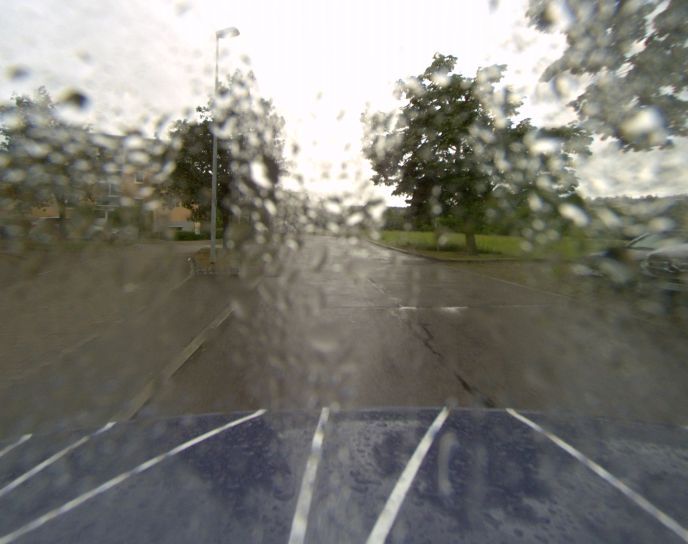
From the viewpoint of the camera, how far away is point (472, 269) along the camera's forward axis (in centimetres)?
1310

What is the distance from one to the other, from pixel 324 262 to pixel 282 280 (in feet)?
15.7

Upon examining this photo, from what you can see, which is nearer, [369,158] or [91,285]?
[91,285]

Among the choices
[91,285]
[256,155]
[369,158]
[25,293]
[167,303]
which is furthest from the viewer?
[369,158]

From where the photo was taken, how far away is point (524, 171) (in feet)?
47.2

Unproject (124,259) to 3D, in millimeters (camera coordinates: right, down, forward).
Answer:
(-9390, -578, 14879)

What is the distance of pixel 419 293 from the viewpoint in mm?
8533

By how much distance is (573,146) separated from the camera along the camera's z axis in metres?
13.7

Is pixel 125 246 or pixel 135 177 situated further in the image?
pixel 135 177

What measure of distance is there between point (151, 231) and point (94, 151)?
15.8 metres

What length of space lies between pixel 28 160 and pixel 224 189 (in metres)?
12.4

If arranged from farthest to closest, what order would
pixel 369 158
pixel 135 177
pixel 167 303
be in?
pixel 135 177 → pixel 369 158 → pixel 167 303

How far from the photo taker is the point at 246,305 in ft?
25.4

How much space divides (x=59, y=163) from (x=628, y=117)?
22.4 m

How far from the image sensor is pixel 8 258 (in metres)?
13.1

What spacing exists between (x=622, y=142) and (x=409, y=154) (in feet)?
32.5

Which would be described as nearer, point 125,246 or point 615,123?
point 615,123

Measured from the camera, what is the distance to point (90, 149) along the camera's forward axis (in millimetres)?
16492

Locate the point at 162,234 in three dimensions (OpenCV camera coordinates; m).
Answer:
(-16.51, -3.47, 31.62)

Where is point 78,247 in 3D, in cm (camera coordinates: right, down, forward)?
(-1321, -121, 1712)

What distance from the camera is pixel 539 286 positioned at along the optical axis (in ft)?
31.3

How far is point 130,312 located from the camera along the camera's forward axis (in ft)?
22.3

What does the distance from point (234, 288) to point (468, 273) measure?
7377 millimetres
